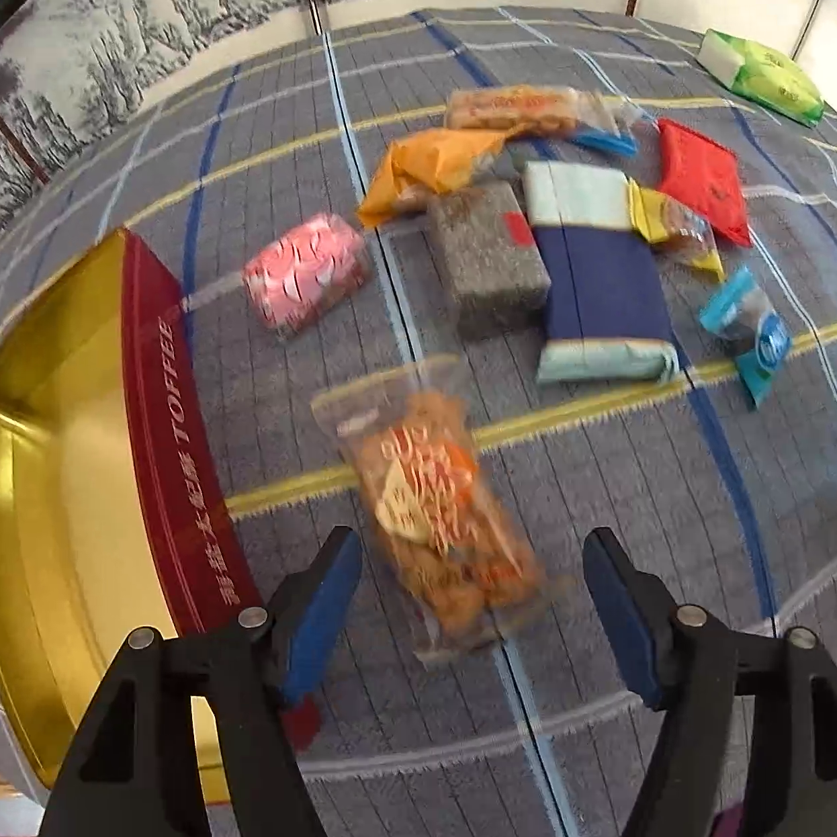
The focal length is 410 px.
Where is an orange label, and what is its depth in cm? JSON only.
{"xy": [439, 502], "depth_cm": 12.1}
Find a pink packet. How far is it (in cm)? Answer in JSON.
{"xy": [305, 278], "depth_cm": 14.2}
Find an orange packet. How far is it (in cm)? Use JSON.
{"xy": [432, 163], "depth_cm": 14.4}
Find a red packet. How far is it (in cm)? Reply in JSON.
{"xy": [701, 176], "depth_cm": 17.6}
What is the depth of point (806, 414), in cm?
15.1
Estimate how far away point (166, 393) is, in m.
0.12
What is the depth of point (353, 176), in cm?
18.8
